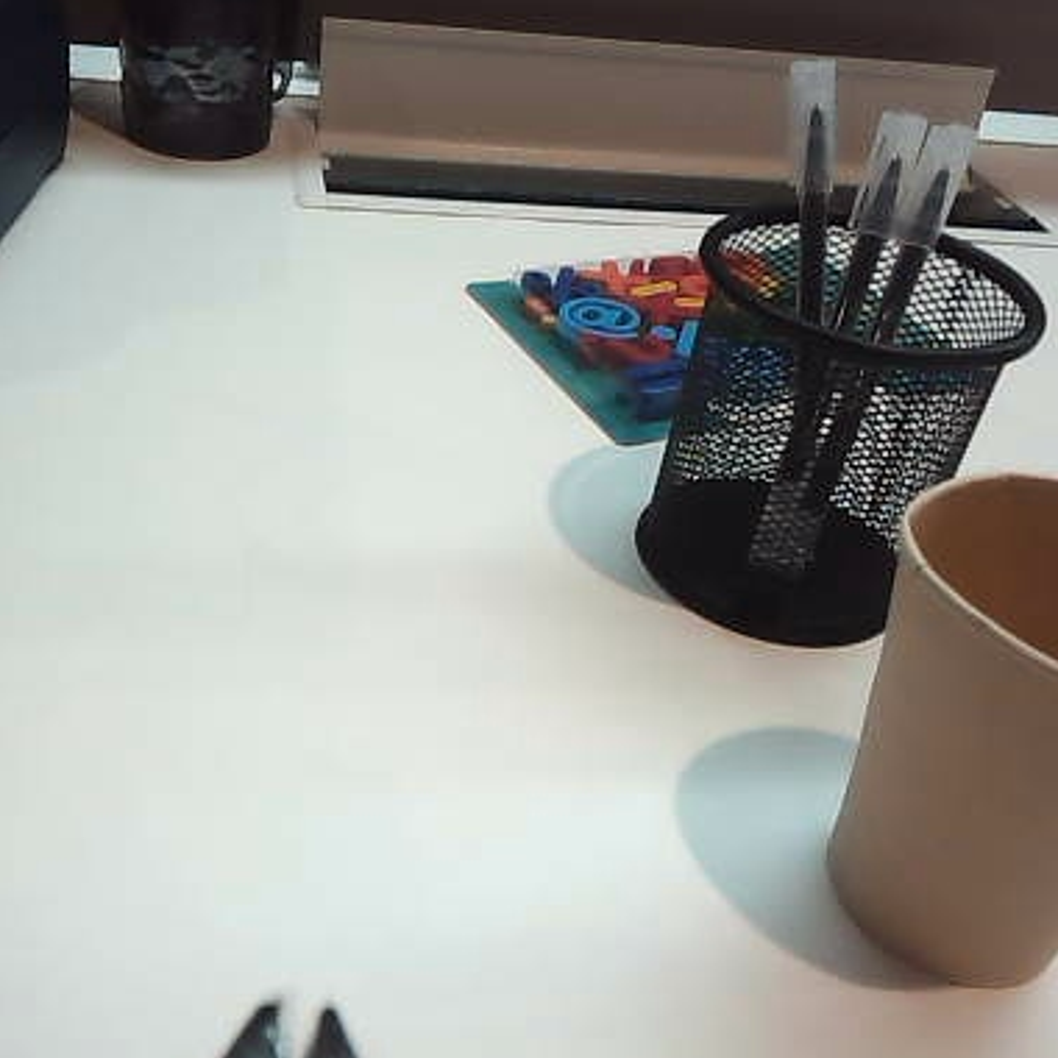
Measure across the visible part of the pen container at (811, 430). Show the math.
Real size ≈ 7.5 cm
Edges: (681, 398), (958, 462)
Size in the image = √((958 − 681)² + (462 − 398)²) = 284 px
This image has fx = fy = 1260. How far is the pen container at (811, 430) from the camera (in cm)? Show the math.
Distance = focal length × real size ÷ size in the image = 1260 × 7.5 ÷ 284 = 33.3 cm
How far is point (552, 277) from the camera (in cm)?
52.3
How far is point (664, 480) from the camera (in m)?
0.38
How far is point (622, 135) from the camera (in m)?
0.69
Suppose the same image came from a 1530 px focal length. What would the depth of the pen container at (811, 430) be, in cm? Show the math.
Distance = focal length × real size ÷ size in the image = 1530 × 7.5 ÷ 284 = 40.4 cm
